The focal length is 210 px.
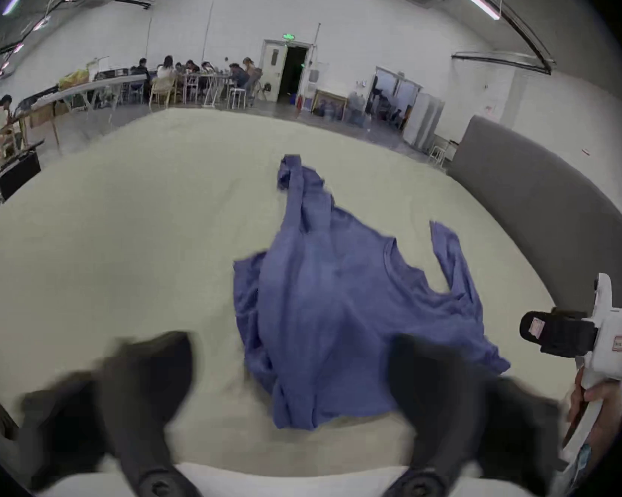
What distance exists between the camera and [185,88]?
349.2 centimetres

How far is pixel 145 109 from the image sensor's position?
10.148 feet

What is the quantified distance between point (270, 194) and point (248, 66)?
5.601m

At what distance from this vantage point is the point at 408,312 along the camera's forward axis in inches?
11.49

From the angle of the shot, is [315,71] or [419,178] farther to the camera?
[315,71]

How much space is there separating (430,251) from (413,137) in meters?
7.069

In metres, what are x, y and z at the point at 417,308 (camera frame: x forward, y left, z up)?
(0.297, -0.164, -0.093)

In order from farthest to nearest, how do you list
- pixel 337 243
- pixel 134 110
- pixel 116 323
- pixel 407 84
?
pixel 407 84, pixel 134 110, pixel 337 243, pixel 116 323

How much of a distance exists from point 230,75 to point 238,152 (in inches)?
201.44

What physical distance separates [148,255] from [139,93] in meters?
6.080

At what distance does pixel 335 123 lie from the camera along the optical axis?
5.167 meters

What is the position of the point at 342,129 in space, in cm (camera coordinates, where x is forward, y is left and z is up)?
(477.9, -83.8, 299.3)

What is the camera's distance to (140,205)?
11.89 inches

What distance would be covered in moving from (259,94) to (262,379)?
7405 mm

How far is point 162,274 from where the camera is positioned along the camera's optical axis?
22.9cm

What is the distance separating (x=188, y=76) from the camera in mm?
3294

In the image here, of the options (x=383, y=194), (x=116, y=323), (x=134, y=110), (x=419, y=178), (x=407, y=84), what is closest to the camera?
(x=116, y=323)

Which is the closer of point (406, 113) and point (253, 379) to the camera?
point (253, 379)

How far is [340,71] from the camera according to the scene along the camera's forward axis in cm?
511.6

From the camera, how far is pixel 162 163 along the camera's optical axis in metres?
0.424

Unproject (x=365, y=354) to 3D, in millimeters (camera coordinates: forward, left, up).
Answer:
(222, -64, -122)

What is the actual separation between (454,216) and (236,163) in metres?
0.748

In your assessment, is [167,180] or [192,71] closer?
[167,180]
